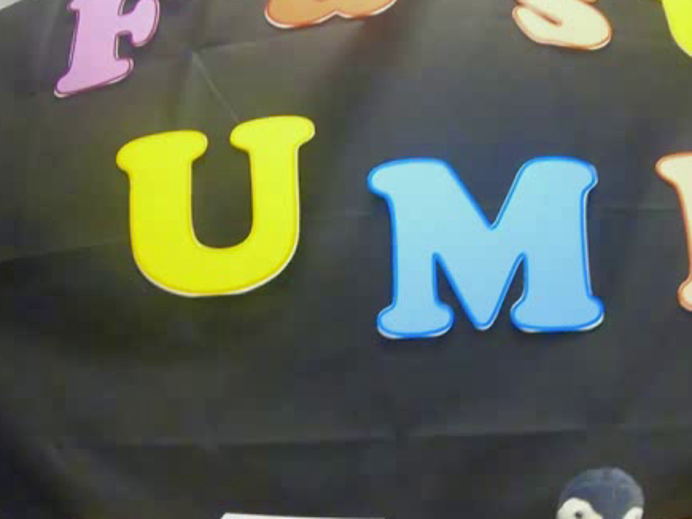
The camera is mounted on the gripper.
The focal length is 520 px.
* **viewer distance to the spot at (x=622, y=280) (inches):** 29
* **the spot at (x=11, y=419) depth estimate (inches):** 33
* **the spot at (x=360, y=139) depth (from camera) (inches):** 33
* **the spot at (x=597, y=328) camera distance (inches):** 29
